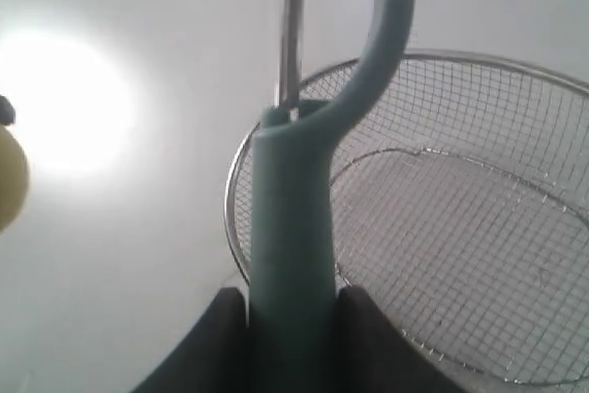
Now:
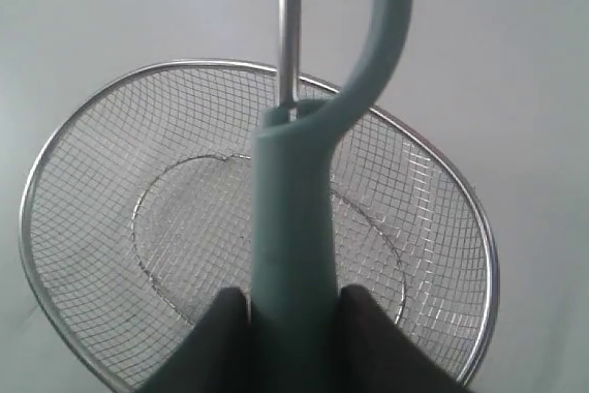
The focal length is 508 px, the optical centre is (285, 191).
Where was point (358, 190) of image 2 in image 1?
[576, 192]
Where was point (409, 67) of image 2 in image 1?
out of view
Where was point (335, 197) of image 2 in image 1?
[545, 197]
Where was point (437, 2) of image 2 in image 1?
out of view
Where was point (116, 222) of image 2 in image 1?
hidden
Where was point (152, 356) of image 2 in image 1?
hidden
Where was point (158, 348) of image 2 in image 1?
hidden
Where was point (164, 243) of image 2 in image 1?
[350, 233]
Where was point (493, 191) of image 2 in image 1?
out of view
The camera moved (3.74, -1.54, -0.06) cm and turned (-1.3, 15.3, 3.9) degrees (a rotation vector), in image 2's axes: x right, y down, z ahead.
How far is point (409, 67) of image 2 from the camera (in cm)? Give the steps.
In image 1: out of view, so can't triangulate
Depth by eye ≈ 39.0 cm
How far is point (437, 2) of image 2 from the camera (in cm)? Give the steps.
In image 1: out of view, so can't triangulate
Depth by eye ≈ 41.0 cm
